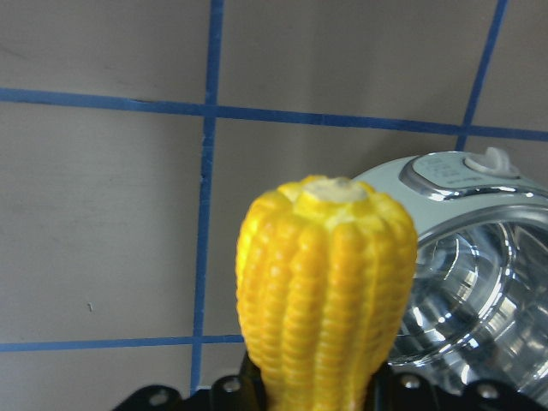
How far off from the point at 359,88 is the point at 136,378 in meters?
0.370

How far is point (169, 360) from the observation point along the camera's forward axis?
0.420 meters

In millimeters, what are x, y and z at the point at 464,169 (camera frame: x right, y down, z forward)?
(141, -27, 299)

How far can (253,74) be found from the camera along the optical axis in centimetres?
32.2

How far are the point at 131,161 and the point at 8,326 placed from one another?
20.4 centimetres

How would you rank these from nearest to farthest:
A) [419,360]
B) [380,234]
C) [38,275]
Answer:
[380,234] < [38,275] < [419,360]

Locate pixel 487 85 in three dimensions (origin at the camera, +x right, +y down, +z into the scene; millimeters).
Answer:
(193, -110, 363)

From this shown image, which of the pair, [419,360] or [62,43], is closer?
[62,43]

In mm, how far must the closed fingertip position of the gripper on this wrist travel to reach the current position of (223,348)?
292

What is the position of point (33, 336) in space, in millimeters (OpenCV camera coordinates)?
(-235, 127, 380)

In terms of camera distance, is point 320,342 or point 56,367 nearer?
point 320,342

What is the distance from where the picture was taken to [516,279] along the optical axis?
37.9cm

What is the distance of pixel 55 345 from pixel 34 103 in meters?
0.235

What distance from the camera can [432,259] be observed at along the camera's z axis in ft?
1.308

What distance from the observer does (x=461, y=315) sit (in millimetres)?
403

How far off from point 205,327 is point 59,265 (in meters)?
0.152

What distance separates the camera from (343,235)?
97 millimetres

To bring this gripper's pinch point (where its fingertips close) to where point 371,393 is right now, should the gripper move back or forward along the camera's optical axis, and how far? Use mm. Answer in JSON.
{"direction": "back", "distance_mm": 41}

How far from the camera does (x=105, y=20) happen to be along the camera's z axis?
28.8 centimetres

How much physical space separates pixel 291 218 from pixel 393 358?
0.340 metres

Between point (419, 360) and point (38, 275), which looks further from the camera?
point (419, 360)

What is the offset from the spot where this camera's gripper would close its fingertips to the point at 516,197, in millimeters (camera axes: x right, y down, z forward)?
(150, -64, 107)

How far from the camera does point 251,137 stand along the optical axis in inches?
13.48

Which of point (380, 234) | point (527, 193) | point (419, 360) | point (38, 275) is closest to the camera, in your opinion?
point (380, 234)

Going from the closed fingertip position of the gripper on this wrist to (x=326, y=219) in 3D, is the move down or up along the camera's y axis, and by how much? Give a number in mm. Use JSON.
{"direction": "up", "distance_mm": 55}

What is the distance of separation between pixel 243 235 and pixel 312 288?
2.5 centimetres

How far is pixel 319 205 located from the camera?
10.4 centimetres
